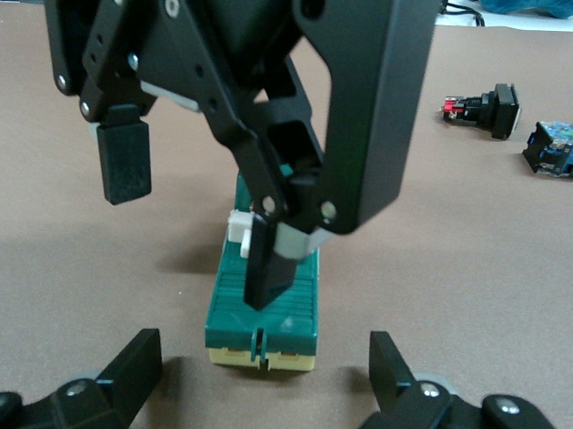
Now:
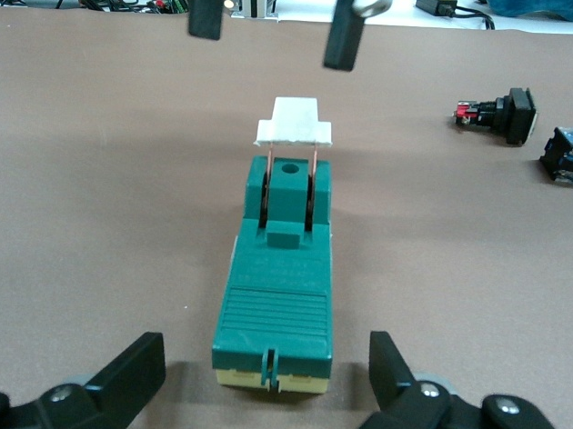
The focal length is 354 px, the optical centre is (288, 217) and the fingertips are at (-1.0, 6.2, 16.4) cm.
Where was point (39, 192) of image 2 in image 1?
[36, 185]
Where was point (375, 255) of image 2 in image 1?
[362, 244]
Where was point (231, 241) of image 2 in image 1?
[223, 230]
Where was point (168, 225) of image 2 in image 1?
[163, 217]
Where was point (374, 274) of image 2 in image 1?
[360, 261]
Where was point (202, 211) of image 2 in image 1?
[195, 203]
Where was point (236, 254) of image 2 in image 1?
[228, 242]
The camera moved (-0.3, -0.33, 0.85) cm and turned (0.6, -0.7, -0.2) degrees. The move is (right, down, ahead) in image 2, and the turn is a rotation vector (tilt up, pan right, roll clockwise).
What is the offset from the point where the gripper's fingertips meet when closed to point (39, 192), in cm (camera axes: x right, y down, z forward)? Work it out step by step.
Same point in image 1: (36, 185)
Lens distortion: small
Corrected for the turn = (36, 185) rotated by (-0.6, 0.7, 0.2) degrees = (43, 188)
Parallax in x = 43 - 39 = 4 px, too small to triangulate
Depth by eye ≈ 22.9 cm
Right of the camera ≈ -16.3 cm
Down from the camera ≈ -1.7 cm
Offset = (right, down, depth) - fingertips = (-16.3, -1.7, 22.9) - (-1.0, 6.2, 16.4) = (-15.3, -7.9, 6.5) cm
Between the fingers? no
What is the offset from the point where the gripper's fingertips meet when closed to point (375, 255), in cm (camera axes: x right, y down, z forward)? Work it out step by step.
Same point in image 1: (362, 244)
Lens distortion: small, but the parallax is too slight for a reliable depth
Depth by eye ≈ 20.0 cm
Right of the camera = (x - centre x) · depth / focal length = (375 - 288) · 20.0 / 354 = 4.9 cm
Down from the camera = (y - centre y) · depth / focal length = (255 - 217) · 20.0 / 354 = 2.1 cm
Offset = (right, down, depth) - fingertips = (4.9, 2.1, 20.0) - (-1.0, 6.2, 16.4) = (5.9, -4.1, 3.6) cm
Between the fingers? no
